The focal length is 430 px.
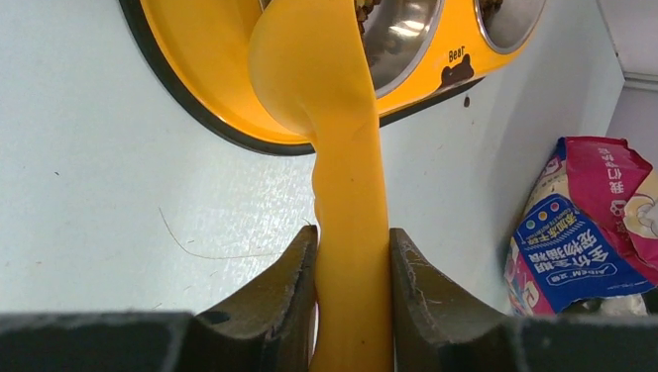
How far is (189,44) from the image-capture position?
0.678 ft

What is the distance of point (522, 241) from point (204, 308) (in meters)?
0.44

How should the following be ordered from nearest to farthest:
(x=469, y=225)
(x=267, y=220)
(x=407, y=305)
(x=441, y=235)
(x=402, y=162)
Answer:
1. (x=407, y=305)
2. (x=267, y=220)
3. (x=402, y=162)
4. (x=441, y=235)
5. (x=469, y=225)

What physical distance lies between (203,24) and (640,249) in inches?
19.08

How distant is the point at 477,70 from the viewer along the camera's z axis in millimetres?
319

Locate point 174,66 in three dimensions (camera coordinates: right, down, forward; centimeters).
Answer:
(-7.3, -5.7, 20.7)

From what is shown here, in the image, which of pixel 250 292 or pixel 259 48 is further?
pixel 259 48

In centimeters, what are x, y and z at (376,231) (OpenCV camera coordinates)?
(1.4, 1.3, 12.2)

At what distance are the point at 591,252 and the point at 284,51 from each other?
0.48 m

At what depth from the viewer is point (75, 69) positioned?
0.18 m

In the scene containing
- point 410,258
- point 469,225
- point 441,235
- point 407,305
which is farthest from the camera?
point 469,225

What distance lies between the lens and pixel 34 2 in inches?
6.65

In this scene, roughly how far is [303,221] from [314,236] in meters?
0.17

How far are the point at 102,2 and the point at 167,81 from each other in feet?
0.13

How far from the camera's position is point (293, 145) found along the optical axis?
27.3 cm

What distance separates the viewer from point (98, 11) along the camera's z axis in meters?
0.18

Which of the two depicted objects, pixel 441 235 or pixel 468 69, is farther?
pixel 441 235

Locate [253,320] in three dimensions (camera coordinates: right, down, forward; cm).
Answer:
(-1.3, 2.3, 7.3)

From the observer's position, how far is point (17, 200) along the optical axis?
18.4 cm

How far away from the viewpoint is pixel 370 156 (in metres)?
0.13

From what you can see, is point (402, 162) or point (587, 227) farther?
point (587, 227)

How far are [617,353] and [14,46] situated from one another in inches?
8.16

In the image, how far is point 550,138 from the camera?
0.60 metres
